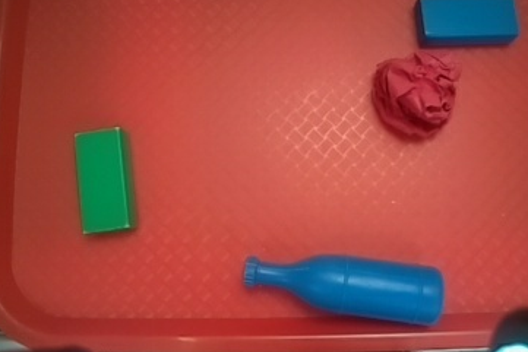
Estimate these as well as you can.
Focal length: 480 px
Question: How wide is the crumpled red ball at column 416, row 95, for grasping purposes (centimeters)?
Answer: 5.3 cm

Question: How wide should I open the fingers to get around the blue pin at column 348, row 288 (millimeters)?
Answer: 33 mm

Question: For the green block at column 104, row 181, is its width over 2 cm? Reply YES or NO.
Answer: YES

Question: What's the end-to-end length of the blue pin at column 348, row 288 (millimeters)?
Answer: 117 mm

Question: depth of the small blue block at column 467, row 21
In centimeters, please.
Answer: 31.5 cm

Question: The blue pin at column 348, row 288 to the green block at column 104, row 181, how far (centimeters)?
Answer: 16.6 cm

